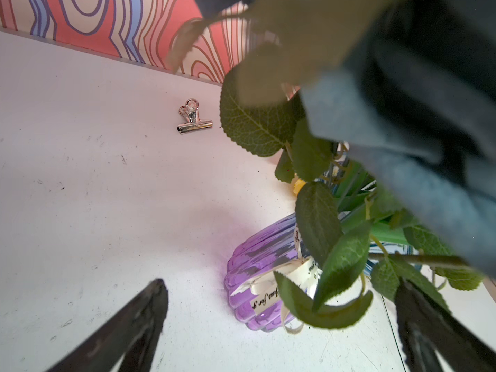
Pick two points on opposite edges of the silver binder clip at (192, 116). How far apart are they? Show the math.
Real size ≈ 5.5 cm
Opposite edges: (189, 99), (195, 130)
Size in pixels = √((195 - 189)² + (130 - 99)²) = 32 px
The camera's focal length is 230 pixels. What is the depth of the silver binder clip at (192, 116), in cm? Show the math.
Distance = focal length · real size / size in pixels = 230 · 5.5 / 32 = 39.5 cm
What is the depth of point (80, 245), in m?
0.257
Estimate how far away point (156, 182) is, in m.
0.340
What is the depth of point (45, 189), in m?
0.271
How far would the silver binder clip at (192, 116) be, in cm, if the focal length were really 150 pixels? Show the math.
Distance = focal length · real size / size in pixels = 150 · 5.5 / 32 = 25.8 cm
